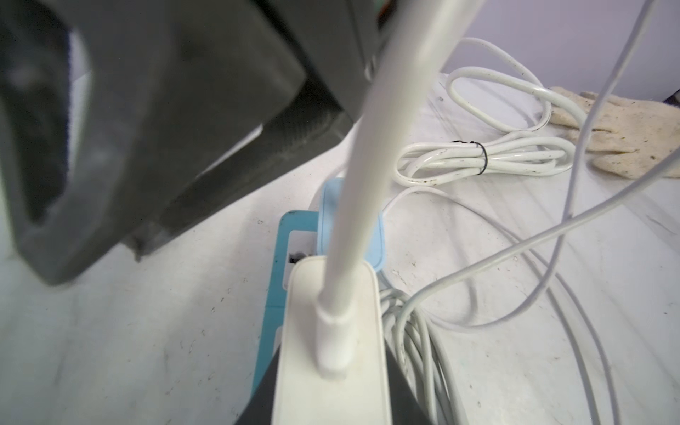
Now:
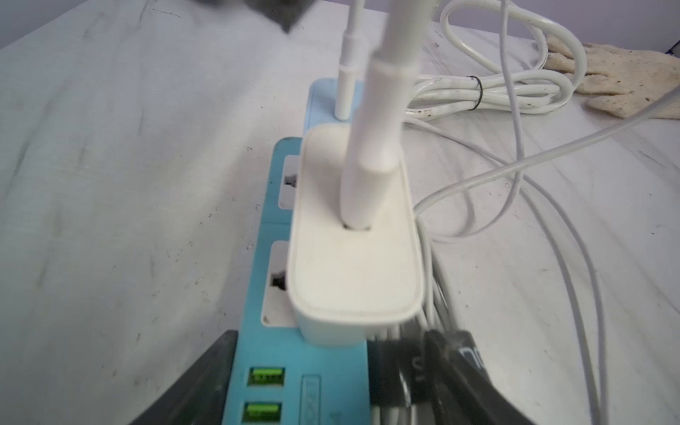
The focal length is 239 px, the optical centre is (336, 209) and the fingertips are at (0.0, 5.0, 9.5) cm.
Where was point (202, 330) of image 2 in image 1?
out of view
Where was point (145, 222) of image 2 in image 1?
[159, 309]
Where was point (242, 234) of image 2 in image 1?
[253, 320]
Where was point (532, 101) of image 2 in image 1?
[537, 167]
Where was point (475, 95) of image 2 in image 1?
[480, 163]
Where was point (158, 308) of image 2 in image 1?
[172, 409]
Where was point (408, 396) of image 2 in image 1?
out of view
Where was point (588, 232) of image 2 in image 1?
[599, 314]
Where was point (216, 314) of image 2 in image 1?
[229, 414]
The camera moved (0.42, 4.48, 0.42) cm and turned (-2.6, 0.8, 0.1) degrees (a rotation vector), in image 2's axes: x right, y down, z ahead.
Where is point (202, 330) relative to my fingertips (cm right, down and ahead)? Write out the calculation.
Match in image 1: out of view, so can't triangulate
Estimated depth ≈ 12.0 cm
Right of the camera ≈ -6.7 cm
Down from the camera ≈ 5.7 cm
Offset = (right, down, depth) - fingertips = (-6.7, 5.7, 12.0) - (0.0, 5.0, 9.5) = (-6.7, 0.7, 2.5) cm
Between the fingers? no
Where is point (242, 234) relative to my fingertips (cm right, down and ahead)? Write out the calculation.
Match in image 1: (253, 320)
Lens distortion: small
With the camera's turn undone = (253, 320) rotated by (2.6, -0.8, -0.1) degrees = (251, 308)
Parallax in y = 308 - 234 = 74 px
Pixels from centre = 308 - 209 = 99 px
Depth = (focal length · move down - pixels from centre · move ahead) / parallax = (239 · 4.48 - 99 · 0.42) / 74 = (1070.72 - 41.58) / 74 = 1029.14 / 74 = 13.9 cm
Right of the camera = (x - centre x) · depth / focal length = (242 - 336) · 13.9 / 239 = -5.5 cm
Down from the camera = (y - centre y) · depth / focal length = (234 - 209) · 13.9 / 239 = 1.5 cm
Offset = (right, down, depth) - fingertips = (-5.5, 1.5, 13.9) - (0.0, 5.0, 9.5) = (-5.5, -3.5, 4.4) cm
Between the fingers? no
